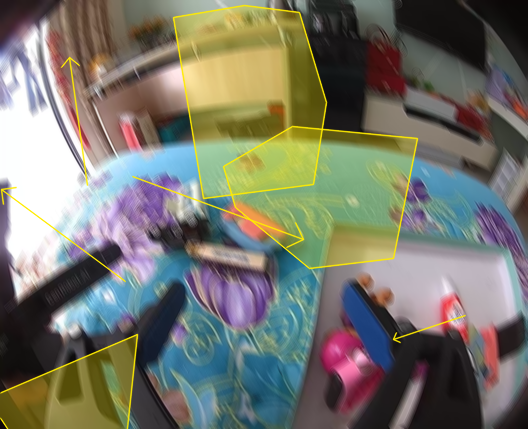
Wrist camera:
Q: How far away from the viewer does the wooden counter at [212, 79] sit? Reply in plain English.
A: It's 42.7in away.
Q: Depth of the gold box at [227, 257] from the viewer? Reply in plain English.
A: Its depth is about 7.3in.
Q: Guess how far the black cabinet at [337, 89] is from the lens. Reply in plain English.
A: It's 34.6in away.
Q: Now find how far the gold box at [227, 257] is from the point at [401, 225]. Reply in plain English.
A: About 8.1in.
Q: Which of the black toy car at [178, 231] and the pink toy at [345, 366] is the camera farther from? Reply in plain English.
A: The black toy car, by depth.
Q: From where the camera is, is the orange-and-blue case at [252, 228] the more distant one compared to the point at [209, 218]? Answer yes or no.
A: No
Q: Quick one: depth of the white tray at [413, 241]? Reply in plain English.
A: Close to 6.7in.
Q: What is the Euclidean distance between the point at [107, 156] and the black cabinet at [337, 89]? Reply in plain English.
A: My estimate is 65.3in.
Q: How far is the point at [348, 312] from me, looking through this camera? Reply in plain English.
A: I'd say 4.1in.
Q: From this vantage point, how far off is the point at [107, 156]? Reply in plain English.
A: Roughly 45.6in.
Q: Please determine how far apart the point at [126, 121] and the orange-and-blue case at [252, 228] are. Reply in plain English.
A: 54.7in
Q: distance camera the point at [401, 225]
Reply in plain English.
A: The camera is 8.1in from the point at [401, 225].
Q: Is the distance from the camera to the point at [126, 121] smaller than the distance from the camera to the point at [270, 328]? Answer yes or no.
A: No
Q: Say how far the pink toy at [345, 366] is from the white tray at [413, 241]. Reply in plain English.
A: Estimated: 5.9in.
